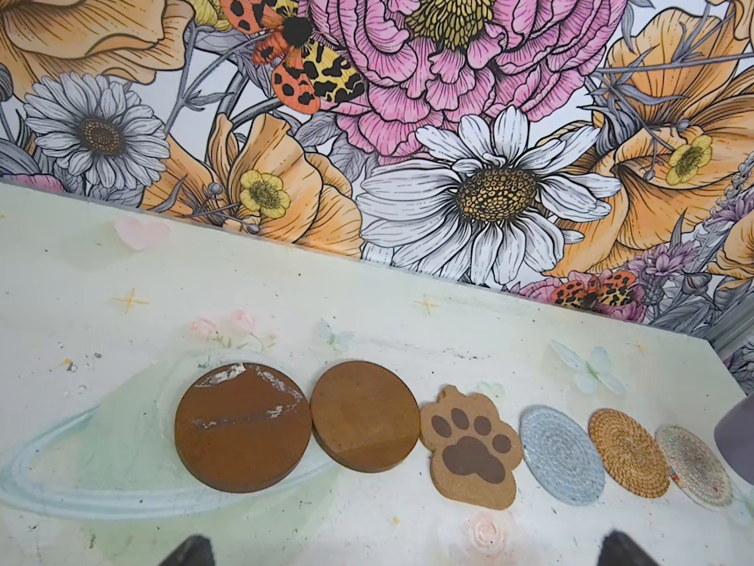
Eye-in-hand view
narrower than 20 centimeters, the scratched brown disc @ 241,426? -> Yep.
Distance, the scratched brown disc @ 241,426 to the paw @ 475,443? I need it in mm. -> 229 millimeters.
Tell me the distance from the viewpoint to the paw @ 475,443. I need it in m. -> 0.461 meters.
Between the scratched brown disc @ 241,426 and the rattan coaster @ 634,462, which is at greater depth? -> The rattan coaster.
